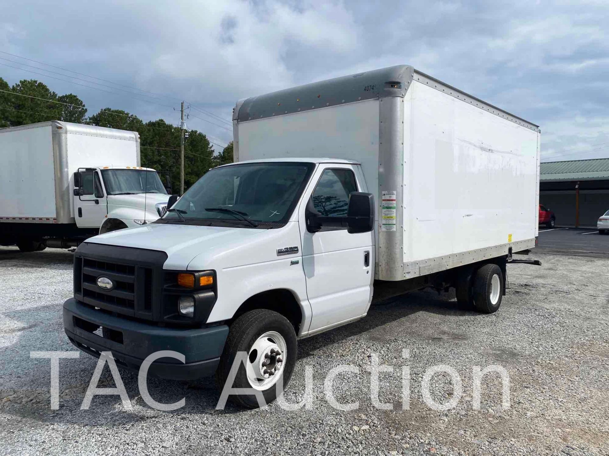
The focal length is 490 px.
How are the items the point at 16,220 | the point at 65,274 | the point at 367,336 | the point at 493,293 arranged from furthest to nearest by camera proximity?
1. the point at 16,220
2. the point at 65,274
3. the point at 493,293
4. the point at 367,336

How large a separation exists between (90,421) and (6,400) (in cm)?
100

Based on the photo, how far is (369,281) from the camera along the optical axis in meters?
5.18

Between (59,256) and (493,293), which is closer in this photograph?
(493,293)

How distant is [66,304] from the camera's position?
4.44 meters

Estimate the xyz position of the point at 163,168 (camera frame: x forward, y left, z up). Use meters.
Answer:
(52.06, 15.16, 6.41)

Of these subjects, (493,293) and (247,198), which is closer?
(247,198)

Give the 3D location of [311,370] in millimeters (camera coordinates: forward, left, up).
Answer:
(5000, -77, -1472)

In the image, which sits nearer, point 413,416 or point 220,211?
point 413,416

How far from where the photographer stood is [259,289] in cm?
397

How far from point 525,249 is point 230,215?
6.42m

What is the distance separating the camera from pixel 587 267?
1330 cm

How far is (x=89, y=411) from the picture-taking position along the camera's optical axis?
160 inches

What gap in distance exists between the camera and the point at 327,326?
479 centimetres

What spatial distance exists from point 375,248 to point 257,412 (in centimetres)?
213

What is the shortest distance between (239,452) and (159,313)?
3.77 ft

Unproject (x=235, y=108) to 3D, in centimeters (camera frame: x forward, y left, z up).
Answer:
(679, 96, 167)

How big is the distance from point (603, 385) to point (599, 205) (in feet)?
124

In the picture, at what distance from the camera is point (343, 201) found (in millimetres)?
4996

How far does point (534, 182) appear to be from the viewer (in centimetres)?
897

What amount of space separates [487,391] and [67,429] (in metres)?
3.62

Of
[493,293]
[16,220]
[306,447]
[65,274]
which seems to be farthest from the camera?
[16,220]

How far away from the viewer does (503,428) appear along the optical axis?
150 inches
